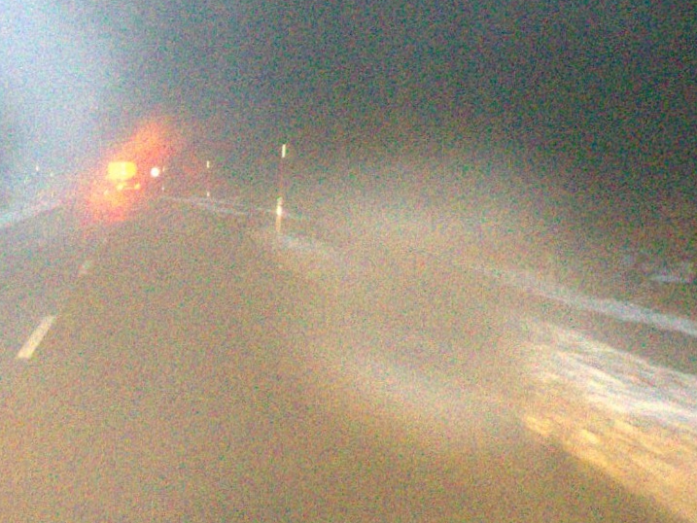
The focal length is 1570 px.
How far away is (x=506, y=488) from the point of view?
810 cm

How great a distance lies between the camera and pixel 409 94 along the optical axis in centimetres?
4363

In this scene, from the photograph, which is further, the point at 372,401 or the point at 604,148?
the point at 604,148

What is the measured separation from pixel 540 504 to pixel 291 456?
171 cm

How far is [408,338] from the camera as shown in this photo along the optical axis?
15286 mm

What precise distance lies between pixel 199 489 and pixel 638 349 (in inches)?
280

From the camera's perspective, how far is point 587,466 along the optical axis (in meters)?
9.08

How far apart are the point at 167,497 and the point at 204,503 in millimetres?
193

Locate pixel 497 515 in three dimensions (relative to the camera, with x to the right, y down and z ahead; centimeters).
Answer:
(68, 112, 751)

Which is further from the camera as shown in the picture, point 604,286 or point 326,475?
point 604,286

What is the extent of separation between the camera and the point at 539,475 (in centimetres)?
874

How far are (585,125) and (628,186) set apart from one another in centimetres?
152

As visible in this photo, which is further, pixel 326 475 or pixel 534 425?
pixel 534 425

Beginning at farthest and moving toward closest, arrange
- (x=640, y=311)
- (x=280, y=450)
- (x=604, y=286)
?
(x=604, y=286) → (x=640, y=311) → (x=280, y=450)

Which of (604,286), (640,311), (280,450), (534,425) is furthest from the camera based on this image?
(604,286)

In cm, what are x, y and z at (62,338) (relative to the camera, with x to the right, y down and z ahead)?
(-271, 71, 1480)

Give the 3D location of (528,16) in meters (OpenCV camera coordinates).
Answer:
(2.93, -3.84, 25.96)

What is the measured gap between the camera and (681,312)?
20.5 metres

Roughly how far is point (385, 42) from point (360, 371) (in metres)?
31.7

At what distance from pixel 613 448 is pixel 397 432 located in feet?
4.83

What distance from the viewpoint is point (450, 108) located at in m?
36.7

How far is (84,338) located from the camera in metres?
14.9

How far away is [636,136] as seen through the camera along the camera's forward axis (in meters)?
24.6
